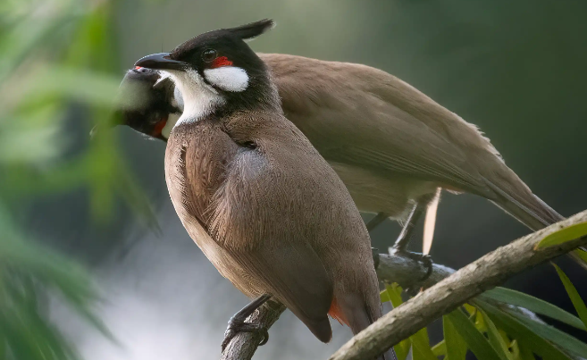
> What distance is the bird near 382,143 from the camera at?
337 millimeters
> Which is at less depth: the spot at 361,246 or the spot at 390,97?
The spot at 361,246
> Say whether the spot at 5,92 is located less than 390 millimeters from the camera that shot this.
Yep
> What depth does the camera see the spot at 367,284 at?
221 millimeters
> What's the distance between the spot at 367,284 and the bird near 382,143?
122 millimeters
> how far is it the spot at 361,246 to the spot at 390,97
126 millimeters
